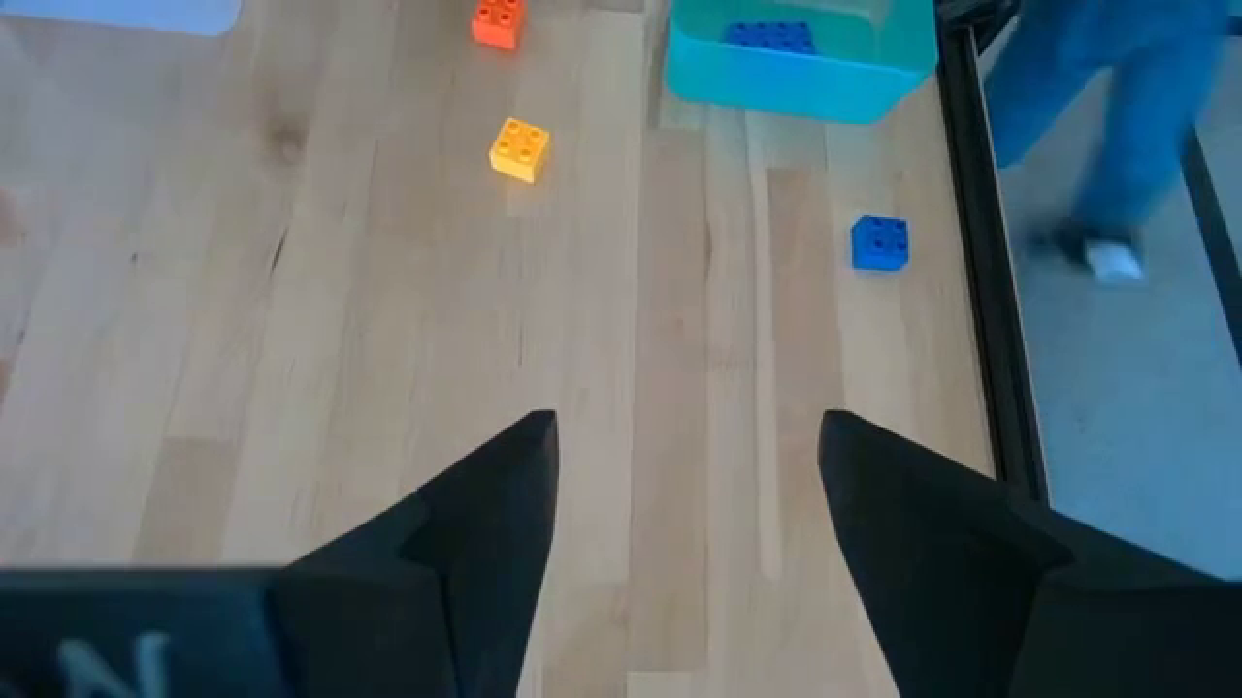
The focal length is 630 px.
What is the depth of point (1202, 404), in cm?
137.4
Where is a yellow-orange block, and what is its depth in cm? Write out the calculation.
Location: (519, 148)
Endpoints: (509, 175), (529, 125)
Size in pixels = sqrt((529 - 509)^2 + (175 - 125)^2) = 54 px
True size ≈ 3.8 cm
Depth = focal length * true size / size in pixels = 630 * 3.8 / 54 = 44.3 cm
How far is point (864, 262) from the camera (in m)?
0.447
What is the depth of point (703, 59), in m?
0.435
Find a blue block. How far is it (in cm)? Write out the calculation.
Location: (882, 233)
Endpoints: (852, 243), (909, 243)
Size in pixels = 909 - 852 = 57 px
True size ≈ 3.8 cm
Depth = focal length * true size / size in pixels = 630 * 3.8 / 57 = 42.0 cm
